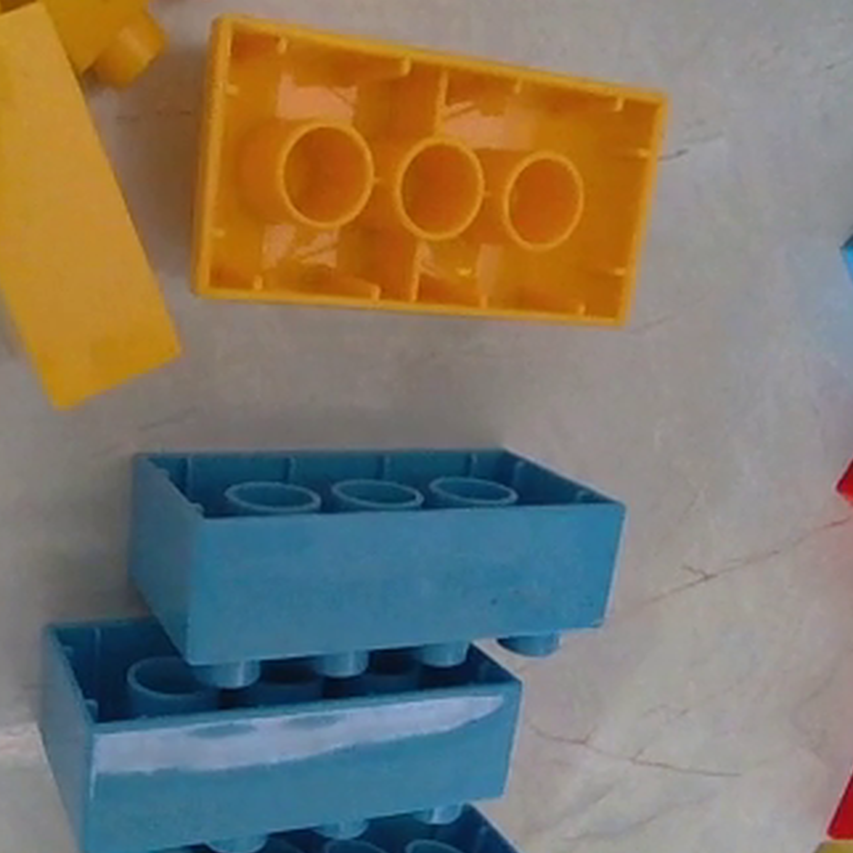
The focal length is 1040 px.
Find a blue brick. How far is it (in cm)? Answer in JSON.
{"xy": [258, 565], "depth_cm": 12.8}
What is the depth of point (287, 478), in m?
0.157
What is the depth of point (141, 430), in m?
0.150
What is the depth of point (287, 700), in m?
0.145
